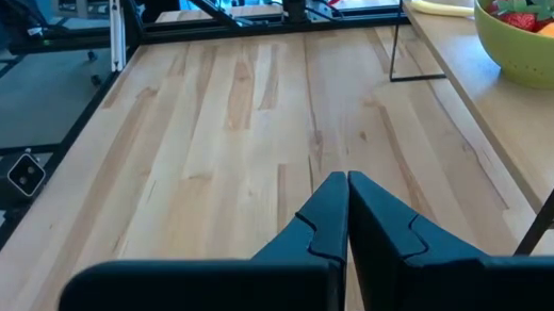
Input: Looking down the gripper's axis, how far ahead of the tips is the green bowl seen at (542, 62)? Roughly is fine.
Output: Close to 8in.
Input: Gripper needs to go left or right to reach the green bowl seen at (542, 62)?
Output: My answer: right.
